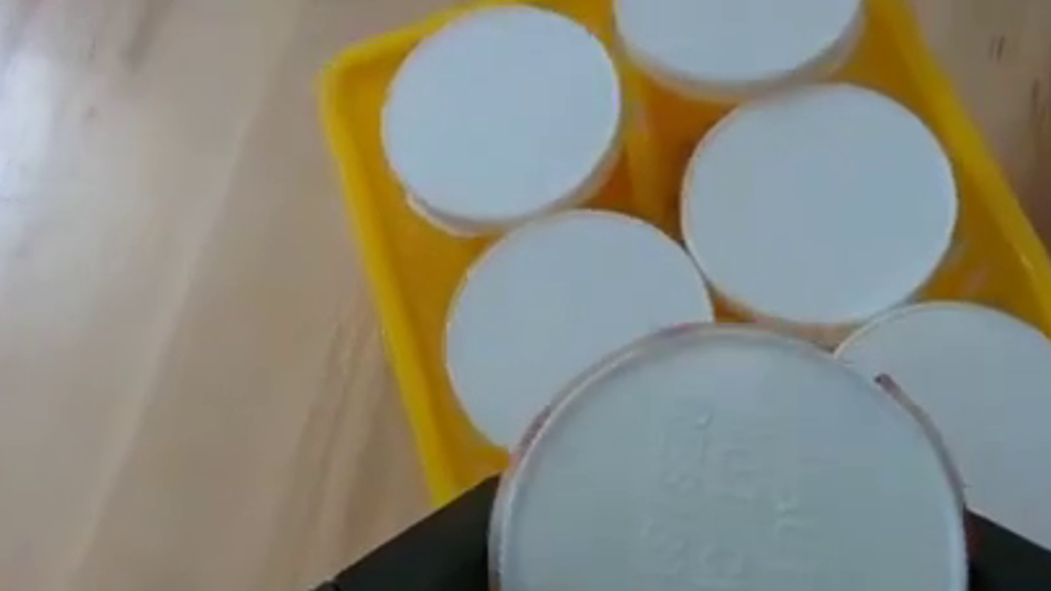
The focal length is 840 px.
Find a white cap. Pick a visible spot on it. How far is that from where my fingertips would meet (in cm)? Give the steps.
Where the fingertips would meet: pixel (715, 527), depth ≈ 11.0 cm
White cap: pixel (726, 525), depth ≈ 7.8 cm
Forward = object depth − fingertip depth = 7.8 − 11.0 = -3.2 cm
Right of the fingertips ≈ -0.2 cm
Down from the fingertips ≈ -0.6 cm
Distance = √(forward² + right² + down²) = √((-3.2)² + (-0.2)² + (-0.6)²) = 3.3 cm
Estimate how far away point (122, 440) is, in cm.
21.5
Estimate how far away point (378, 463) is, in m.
0.20
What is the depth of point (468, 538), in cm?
8.6
